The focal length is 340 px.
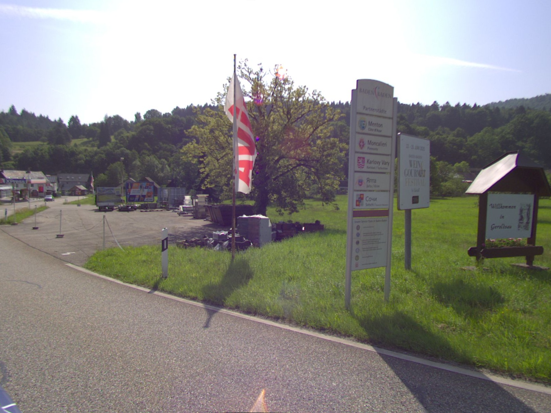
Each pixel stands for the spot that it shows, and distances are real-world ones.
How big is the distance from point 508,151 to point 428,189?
7592 cm

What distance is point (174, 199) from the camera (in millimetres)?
51197

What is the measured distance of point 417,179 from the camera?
7830 cm

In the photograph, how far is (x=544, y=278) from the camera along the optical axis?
662 cm

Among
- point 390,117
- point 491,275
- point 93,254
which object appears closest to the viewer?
point 390,117

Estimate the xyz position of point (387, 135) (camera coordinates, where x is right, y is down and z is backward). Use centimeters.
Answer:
(167, -104, -527)

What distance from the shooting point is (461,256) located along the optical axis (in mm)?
9892

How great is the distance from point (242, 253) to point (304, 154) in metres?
15.1

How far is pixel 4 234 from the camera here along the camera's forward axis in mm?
18644

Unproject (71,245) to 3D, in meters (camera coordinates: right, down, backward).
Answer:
(-8.67, 1.62, -14.04)

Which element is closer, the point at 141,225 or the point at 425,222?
the point at 141,225

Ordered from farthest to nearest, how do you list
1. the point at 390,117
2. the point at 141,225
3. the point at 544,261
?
1. the point at 141,225
2. the point at 544,261
3. the point at 390,117

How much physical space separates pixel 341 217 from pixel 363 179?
29.8m

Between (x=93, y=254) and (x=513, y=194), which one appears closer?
(x=513, y=194)

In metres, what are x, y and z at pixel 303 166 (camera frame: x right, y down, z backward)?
(1.93, -2.73, -24.16)

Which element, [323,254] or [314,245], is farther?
[314,245]

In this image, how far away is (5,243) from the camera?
1424cm

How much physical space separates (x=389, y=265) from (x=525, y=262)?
3.82 metres

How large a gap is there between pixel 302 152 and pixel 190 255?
13.2 m

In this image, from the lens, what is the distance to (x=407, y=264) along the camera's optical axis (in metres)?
8.36

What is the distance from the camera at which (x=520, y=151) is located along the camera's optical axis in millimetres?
8029

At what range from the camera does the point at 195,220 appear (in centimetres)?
2930

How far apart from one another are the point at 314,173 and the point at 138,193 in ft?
105
